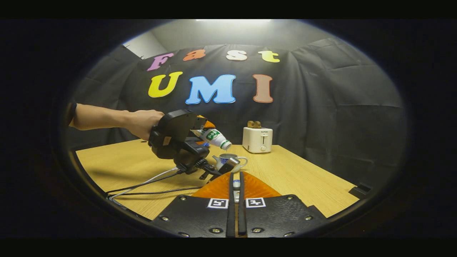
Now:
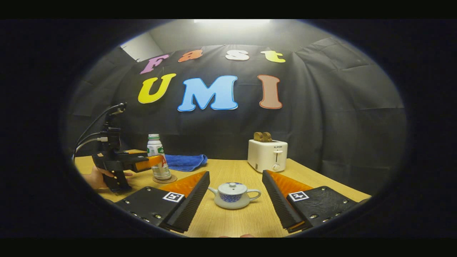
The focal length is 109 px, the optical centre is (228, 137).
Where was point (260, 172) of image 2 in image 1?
[251, 152]
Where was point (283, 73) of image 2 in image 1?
[277, 72]
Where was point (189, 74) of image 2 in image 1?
[194, 72]
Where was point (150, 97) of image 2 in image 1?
[160, 92]
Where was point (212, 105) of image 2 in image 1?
[215, 99]
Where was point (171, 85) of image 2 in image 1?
[178, 81]
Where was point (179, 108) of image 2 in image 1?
[186, 101]
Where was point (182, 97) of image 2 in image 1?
[189, 92]
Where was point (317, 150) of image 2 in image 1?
[302, 138]
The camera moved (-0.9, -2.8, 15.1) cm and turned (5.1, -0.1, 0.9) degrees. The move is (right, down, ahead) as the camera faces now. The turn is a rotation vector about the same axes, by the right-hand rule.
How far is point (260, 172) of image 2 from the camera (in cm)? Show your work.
Match in image 1: (251, 152)
Lens distortion: too large to triangulate
Estimated depth ≈ 44.3 cm
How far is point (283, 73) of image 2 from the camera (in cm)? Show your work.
Match in image 1: (277, 72)
Lens distortion: too large to triangulate
Estimated depth ≈ 57.9 cm
